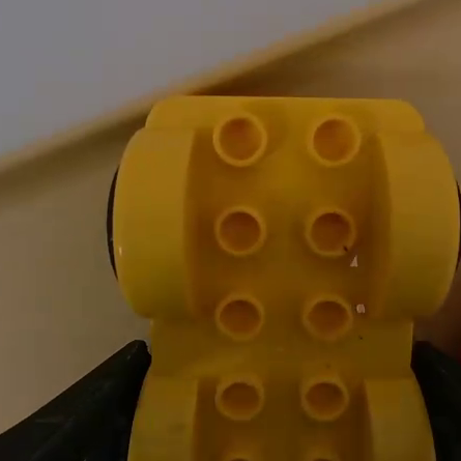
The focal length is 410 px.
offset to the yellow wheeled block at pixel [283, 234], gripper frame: Right by 0.1 cm; up by 3.7 cm; back by 0.5 cm
